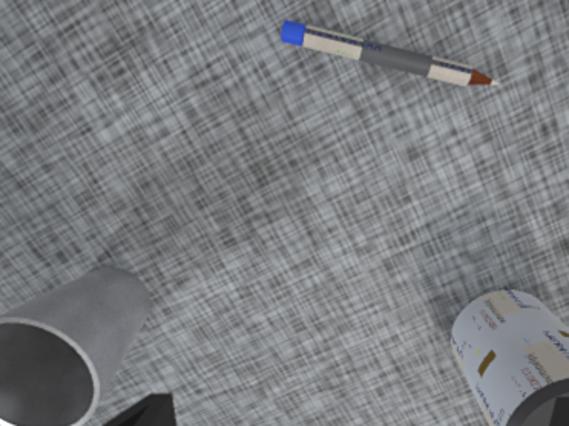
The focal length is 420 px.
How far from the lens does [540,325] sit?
0.234 meters

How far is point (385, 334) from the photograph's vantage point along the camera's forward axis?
0.308m

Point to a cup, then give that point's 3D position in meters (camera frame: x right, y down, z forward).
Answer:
[42, 363], at (-0.151, 0.097, 0.277)

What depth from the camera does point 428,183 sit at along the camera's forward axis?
277 millimetres

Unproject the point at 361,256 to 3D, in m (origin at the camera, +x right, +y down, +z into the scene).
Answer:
(0.057, 0.032, 0.295)

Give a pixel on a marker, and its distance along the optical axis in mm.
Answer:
[381, 54], 251 mm

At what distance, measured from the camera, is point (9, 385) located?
0.837ft

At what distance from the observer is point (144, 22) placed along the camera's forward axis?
273 mm

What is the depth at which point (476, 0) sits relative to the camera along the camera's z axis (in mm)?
248

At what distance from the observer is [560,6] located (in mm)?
244

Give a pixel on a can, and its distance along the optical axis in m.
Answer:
(529,376), 0.202 m

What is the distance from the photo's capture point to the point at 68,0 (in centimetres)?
27.5
